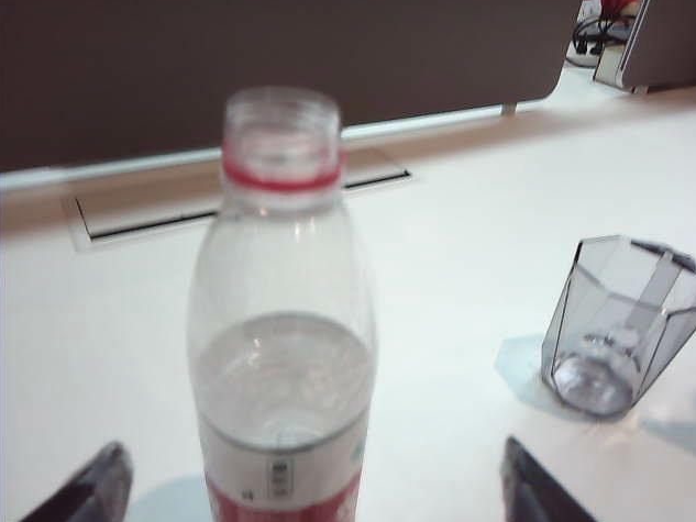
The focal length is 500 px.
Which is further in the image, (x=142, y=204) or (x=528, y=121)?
(x=528, y=121)

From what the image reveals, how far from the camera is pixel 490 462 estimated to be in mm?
307

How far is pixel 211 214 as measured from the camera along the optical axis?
536mm

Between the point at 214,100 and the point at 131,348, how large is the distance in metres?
0.347

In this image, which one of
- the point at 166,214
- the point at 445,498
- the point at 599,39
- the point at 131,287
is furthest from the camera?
the point at 599,39

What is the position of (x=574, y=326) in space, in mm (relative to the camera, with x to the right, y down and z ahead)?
(145, 42, 318)

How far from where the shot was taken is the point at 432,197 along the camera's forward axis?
0.604 meters

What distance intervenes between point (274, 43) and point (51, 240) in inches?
12.82

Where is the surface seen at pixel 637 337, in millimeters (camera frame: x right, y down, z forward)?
(170, 45, 292)

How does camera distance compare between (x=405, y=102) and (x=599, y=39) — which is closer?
(x=405, y=102)

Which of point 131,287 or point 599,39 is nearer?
point 131,287

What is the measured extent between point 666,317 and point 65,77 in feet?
1.857

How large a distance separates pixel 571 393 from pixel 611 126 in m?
0.706

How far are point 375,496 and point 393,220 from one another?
0.322m

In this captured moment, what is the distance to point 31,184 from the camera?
56.8 centimetres

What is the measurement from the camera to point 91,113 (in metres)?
0.550

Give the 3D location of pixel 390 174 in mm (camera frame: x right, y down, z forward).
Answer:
(56, -114, 651)

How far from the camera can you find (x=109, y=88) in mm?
541

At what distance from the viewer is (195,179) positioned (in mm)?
601

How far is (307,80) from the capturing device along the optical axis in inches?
25.30

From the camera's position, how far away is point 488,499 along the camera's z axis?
28.6 cm

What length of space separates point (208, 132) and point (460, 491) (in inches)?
19.95

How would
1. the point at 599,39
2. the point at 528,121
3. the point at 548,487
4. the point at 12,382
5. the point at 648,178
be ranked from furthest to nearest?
the point at 599,39, the point at 528,121, the point at 648,178, the point at 12,382, the point at 548,487
